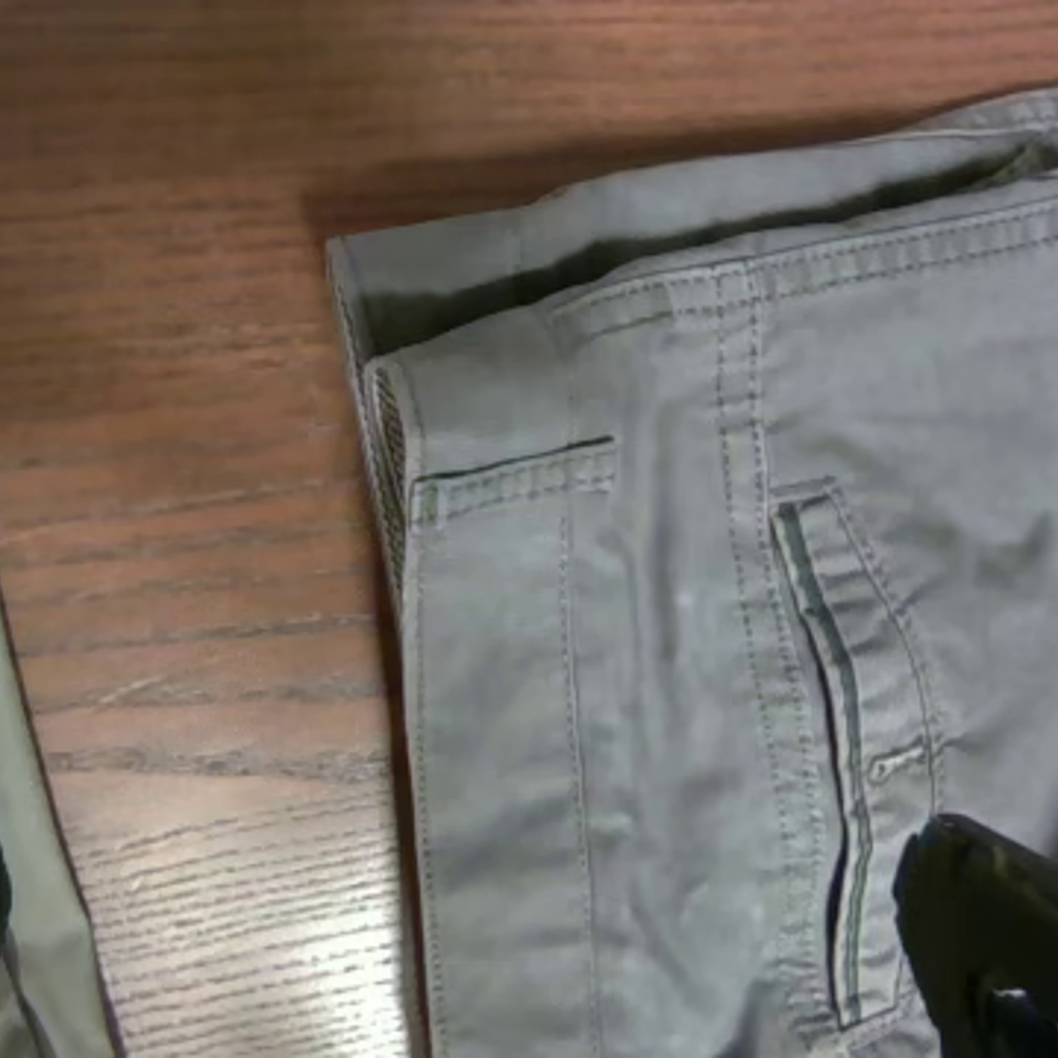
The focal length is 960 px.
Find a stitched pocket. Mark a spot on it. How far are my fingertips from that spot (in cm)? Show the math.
Where the fingertips would meet: at (449, 868), depth ≈ 9.5 cm
Stitched pocket: at (865, 648), depth ≈ 22.4 cm
Forward = object depth - fingertip depth = 22.4 - 9.5 = 12.9 cm
Right of the fingertips ≈ 9.6 cm
Down from the fingertips ≈ -0.6 cm
Distance = √(forward² + right² + down²) = √(12.9² + 9.6² + (-0.6)²) = 16.1 cm
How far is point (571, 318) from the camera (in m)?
0.198
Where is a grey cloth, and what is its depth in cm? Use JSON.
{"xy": [877, 427], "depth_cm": 22.4}
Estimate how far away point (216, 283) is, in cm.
20.9
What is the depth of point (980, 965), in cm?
8.3
